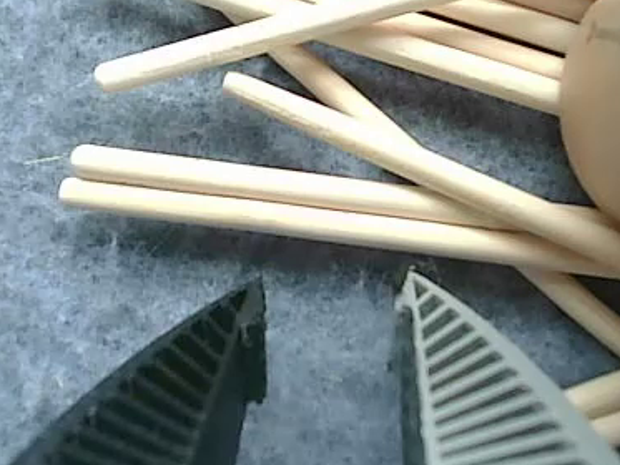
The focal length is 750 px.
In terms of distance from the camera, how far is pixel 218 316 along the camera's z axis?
11.9 cm

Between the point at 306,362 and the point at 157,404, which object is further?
the point at 306,362

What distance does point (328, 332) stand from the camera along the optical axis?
0.134 metres

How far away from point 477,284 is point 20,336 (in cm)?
8.2

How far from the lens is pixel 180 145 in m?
0.137

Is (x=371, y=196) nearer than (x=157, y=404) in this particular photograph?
No

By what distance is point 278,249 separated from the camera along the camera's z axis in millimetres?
135

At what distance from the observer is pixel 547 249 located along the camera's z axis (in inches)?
4.89

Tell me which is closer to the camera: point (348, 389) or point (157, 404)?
point (157, 404)

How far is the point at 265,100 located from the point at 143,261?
3.7 centimetres

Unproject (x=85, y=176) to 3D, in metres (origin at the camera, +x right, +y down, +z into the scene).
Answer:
(-0.038, -0.009, 0.126)

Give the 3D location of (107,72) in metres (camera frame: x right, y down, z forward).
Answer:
(-0.035, -0.028, 0.128)

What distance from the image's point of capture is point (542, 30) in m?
0.129

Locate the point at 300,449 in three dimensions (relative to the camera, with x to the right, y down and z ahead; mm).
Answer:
(-2, 38, 133)

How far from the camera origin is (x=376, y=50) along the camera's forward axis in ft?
0.422

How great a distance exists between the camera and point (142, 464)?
0.091 m

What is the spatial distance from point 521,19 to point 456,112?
0.064 feet

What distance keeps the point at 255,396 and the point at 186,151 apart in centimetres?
4.5

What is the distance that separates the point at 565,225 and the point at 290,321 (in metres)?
0.049

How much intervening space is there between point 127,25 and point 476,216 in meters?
0.073

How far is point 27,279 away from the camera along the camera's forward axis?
0.137 metres
